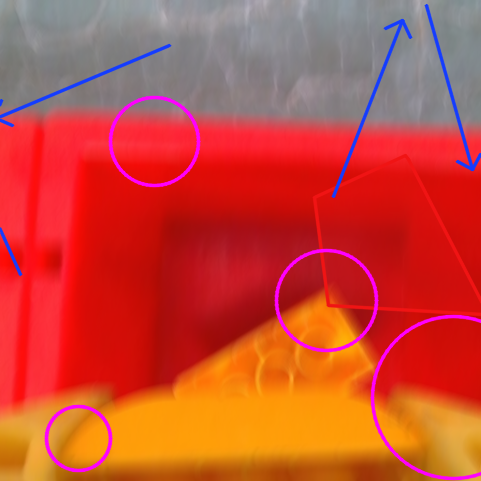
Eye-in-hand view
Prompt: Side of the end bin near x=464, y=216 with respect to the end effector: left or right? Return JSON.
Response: {"value": "right"}

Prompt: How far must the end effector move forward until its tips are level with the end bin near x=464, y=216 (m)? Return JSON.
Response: {"value_m": 0.037}

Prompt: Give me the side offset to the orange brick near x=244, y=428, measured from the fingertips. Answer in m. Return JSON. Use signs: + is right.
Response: {"right_m": -0.002}

